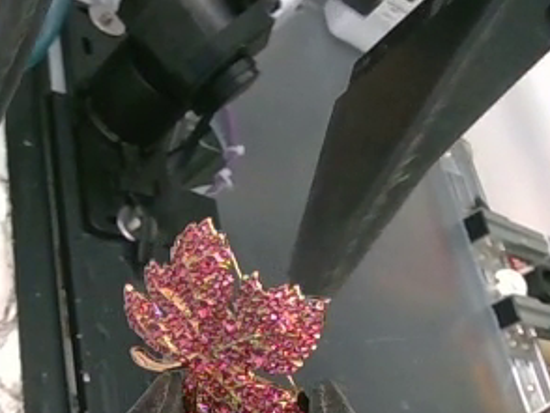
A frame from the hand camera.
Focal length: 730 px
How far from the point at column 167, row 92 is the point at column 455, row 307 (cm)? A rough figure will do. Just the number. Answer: 41
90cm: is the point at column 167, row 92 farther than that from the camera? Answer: No.
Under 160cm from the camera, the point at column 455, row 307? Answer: Yes.
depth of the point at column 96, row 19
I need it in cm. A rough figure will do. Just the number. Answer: 57
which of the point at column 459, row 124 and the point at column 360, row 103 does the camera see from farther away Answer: point at column 360, row 103
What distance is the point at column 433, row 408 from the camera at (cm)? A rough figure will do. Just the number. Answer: 62
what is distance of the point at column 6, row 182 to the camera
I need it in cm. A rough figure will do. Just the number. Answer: 44
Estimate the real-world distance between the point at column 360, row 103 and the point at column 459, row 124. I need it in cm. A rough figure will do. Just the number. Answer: 3
